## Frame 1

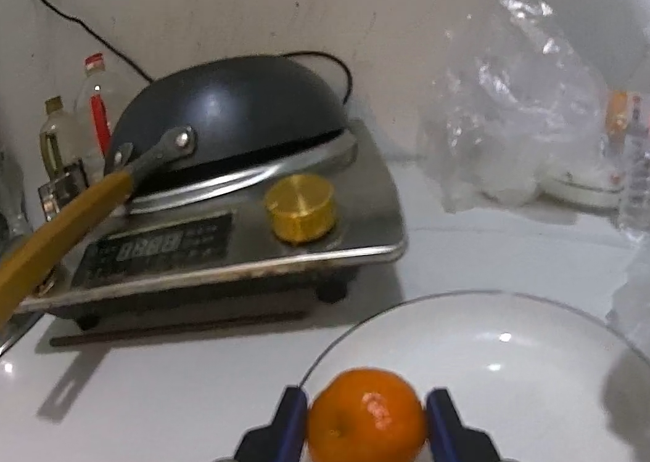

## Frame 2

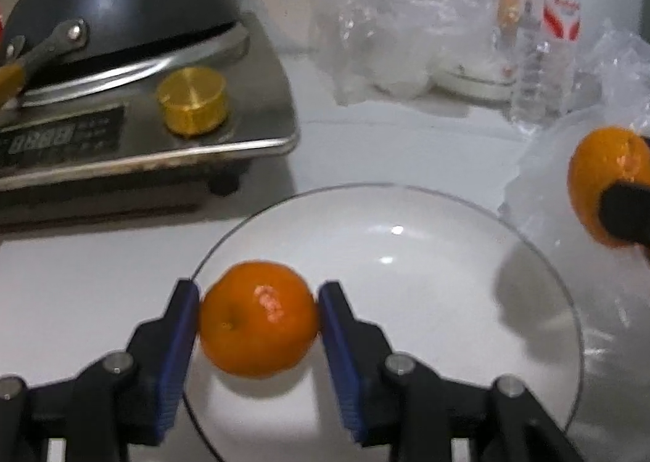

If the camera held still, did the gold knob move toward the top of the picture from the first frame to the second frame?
Yes.
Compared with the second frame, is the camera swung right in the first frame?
No.
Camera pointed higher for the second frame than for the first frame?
No.
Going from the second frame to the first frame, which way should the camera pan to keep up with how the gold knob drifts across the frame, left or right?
Right.
